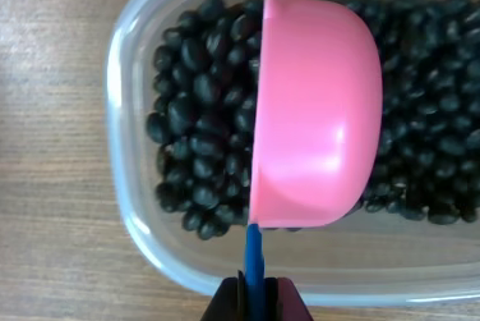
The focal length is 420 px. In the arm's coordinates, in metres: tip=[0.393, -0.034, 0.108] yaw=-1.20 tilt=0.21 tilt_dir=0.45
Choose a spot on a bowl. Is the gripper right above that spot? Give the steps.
Bowl: at (378, 260)
Where the gripper would land: (263, 164)
Offset right in the image ≈ 0.061 m
Offset up in the image ≈ -0.052 m
Image right, in the arm's axes = (cos(yaw), sin(yaw)) = (cos(-1.20), sin(-1.20)) = (0.362, -0.932)
Image up, in the arm's axes = (-sin(yaw), cos(yaw)) = (0.932, 0.362)
Move = offset right × image right + offset up × image up = 0.061 × (0.362, -0.932) + (-0.052) × (0.932, 0.362) = (-0.026, -0.076) m
Goal = tip + move = (0.393, -0.034) + (-0.026, -0.076) = (0.367, -0.110) m
Length of the move = √((-0.026)² + (-0.076)²) = 0.080 m
Lined up (within 0.02 m)? 0.080 ≥ 0.02, so no
